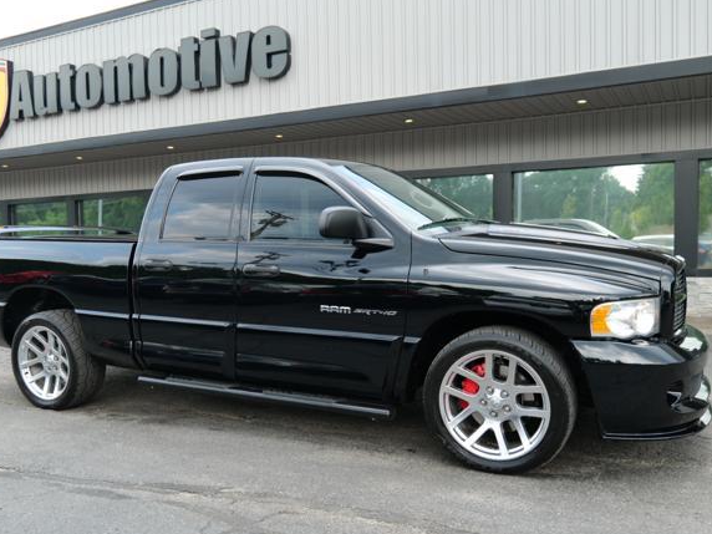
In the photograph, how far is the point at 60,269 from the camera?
4.81m

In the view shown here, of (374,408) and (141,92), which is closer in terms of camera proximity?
(374,408)

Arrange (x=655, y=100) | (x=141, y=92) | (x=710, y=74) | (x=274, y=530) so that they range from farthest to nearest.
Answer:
(x=141, y=92) → (x=655, y=100) → (x=710, y=74) → (x=274, y=530)

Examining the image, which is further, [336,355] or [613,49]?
[613,49]

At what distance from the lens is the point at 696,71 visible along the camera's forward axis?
26.3ft

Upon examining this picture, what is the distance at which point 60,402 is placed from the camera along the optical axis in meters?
4.84

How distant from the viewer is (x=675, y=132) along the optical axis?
9.60 metres

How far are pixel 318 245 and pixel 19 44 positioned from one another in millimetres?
14274

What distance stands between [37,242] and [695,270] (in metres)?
9.28

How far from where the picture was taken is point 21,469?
12.1 ft

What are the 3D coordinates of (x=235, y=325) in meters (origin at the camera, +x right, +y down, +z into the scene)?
(-0.81, 0.39, 4.12)

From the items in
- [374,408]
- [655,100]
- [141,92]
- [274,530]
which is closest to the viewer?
[274,530]

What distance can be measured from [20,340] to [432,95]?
6.92 m

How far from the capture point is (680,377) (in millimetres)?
3275

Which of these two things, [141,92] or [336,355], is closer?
[336,355]

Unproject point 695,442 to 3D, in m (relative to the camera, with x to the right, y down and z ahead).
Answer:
(2.21, 1.15, 4.05)

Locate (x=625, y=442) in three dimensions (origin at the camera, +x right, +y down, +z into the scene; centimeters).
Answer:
(176, 115, 405)

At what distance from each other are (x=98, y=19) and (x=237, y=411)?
11.7 m

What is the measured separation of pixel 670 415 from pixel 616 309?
63 cm

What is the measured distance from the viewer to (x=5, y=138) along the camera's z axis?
1476 centimetres

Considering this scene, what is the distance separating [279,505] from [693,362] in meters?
2.36

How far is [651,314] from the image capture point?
3305 mm

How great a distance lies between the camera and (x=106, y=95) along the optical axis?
13129 millimetres
